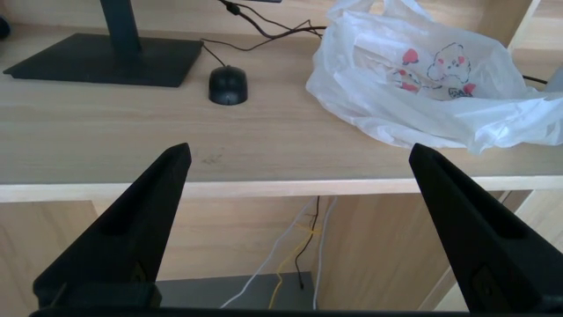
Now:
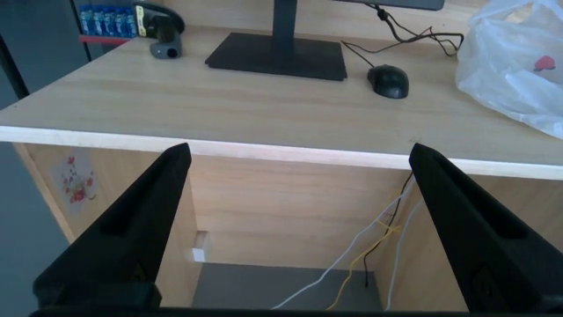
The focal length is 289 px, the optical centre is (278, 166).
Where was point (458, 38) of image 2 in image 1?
hidden
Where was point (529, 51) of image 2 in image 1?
[396, 44]
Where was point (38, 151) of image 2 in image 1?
out of view
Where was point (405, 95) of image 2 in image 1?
[243, 100]
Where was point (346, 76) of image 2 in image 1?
[185, 80]
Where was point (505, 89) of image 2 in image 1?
[337, 89]
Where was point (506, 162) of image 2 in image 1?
[305, 180]
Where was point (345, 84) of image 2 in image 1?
[181, 91]
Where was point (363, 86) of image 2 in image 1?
[201, 92]
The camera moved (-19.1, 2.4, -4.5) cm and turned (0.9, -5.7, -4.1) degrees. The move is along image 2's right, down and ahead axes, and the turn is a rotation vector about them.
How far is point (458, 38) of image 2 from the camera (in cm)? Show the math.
Match in image 1: hidden, so can't triangulate
Depth by eye ≈ 65.6 cm
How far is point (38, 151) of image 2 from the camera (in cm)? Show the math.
Match in image 1: out of view, so can't triangulate
Depth by eye ≈ 34.3 cm
